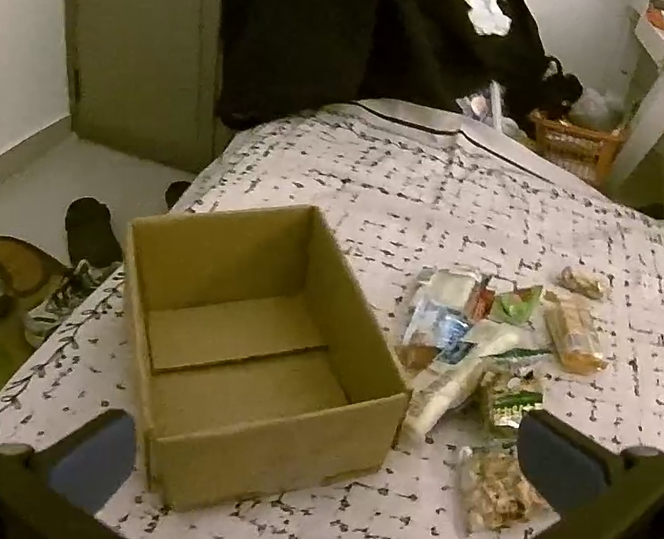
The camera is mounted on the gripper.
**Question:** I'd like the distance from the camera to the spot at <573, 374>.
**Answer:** roughly 0.484 m

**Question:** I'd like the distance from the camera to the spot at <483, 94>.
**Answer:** roughly 0.899 m

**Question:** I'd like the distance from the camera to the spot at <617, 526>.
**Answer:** roughly 0.068 m

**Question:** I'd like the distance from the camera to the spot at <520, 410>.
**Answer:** roughly 0.414 m

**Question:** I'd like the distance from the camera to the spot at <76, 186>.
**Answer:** roughly 1.437 m

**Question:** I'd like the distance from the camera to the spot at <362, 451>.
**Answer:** roughly 0.361 m

